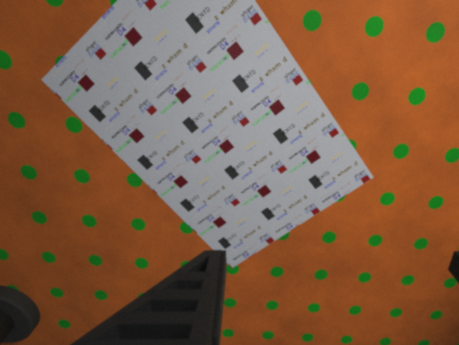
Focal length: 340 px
From the fingertips, how far forward (along the gripper axis) is the sheet of paper located at (x=210, y=117)? (Unit: centimeters) No need to be exact. Digits only.
27

From the fingertips, how far forward (along the gripper axis) is pixel (x=376, y=125)? (Unit: centimeters) No need to be exact. Digits only.
27

From the fingertips, how far forward (along the gripper axis) is pixel (x=385, y=53)? (Unit: centimeters) No need to be exact. Digits only.
27

From the fingertips, how far forward (along the gripper axis) is pixel (x=244, y=141)? (Unit: centimeters) No need to be exact. Digits only.
27

What's the left-right and up-down distance between where the gripper is pointing and pixel (x=385, y=53)? (Unit: centimeters) No need to be exact.
right: 11; up: 3

Side offset from my fingertips to the sheet of paper located at (x=210, y=117)? (Unit: centimeters) No need to be exact.
left: 7

